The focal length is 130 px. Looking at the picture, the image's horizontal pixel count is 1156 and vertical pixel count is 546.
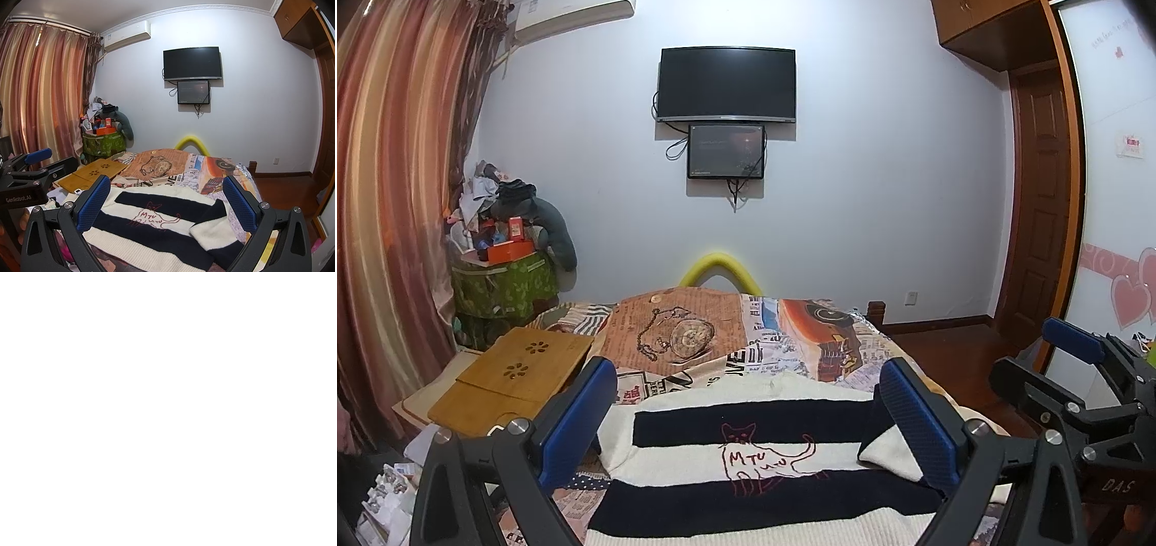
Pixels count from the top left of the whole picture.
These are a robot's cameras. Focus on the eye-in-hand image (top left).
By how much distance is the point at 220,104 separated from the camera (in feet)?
4.975

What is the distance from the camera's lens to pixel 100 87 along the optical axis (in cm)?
202.8

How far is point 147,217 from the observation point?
38.0 cm

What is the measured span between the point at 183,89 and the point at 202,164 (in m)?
1.003

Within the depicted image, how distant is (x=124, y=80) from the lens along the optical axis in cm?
186.5

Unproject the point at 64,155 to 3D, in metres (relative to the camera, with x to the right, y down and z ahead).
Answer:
(-1.380, 0.249, 1.390)

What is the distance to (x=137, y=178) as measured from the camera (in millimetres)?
781

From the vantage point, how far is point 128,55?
1.762 meters

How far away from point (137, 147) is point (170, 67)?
1223 millimetres

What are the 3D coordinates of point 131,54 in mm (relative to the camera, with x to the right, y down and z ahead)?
(-550, -1270, 1745)

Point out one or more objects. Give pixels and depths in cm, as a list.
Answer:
- sweater (148,232): 27.3 cm

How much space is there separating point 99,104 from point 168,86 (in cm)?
113.1

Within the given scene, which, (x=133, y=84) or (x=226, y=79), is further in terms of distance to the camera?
(x=133, y=84)

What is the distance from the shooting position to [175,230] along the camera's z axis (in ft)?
1.044

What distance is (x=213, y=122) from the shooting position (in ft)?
5.209

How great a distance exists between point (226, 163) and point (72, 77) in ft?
7.431

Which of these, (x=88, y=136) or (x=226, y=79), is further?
(x=88, y=136)

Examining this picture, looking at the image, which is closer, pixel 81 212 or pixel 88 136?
pixel 81 212
